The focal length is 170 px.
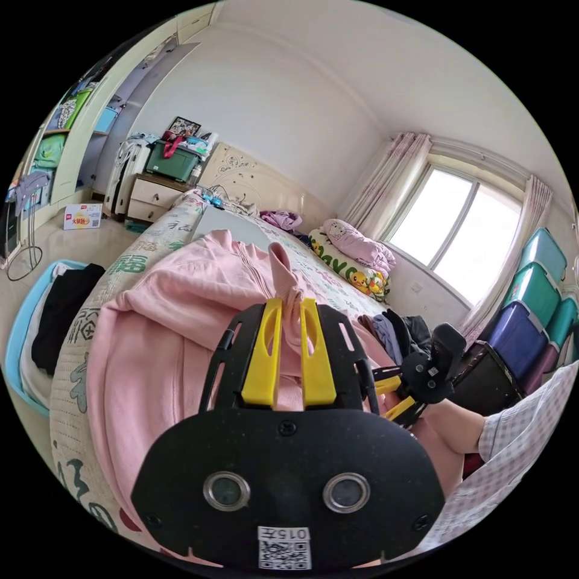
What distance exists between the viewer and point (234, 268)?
1.565ft

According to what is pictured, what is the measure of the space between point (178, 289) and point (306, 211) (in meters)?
2.348

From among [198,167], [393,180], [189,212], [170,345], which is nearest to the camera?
[170,345]

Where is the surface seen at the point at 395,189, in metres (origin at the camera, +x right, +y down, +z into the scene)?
(1.345, -1.371, 1.740)

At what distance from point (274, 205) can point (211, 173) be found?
2.912 ft

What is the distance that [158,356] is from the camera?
0.550 feet

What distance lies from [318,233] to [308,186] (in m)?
0.803

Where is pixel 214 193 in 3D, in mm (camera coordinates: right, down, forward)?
(-750, -951, 1349)

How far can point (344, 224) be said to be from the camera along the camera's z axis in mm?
1750

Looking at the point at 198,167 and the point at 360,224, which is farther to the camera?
the point at 360,224

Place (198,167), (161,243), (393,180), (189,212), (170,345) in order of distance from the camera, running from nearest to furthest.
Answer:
(170,345)
(161,243)
(189,212)
(198,167)
(393,180)

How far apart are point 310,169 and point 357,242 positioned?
133.3 cm

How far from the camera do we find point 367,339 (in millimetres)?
542

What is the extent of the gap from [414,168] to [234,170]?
7.595 feet

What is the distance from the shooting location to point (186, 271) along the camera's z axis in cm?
33.9

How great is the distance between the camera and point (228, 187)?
1654mm

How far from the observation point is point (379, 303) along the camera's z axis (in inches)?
62.27

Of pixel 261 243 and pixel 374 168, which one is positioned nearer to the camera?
pixel 261 243

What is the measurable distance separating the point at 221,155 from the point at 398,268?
8.017 feet

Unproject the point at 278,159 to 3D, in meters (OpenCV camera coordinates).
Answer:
(-0.180, -1.695, 1.742)

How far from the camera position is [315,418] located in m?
0.049

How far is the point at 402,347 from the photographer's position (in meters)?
0.494

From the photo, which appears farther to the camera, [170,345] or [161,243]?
[161,243]
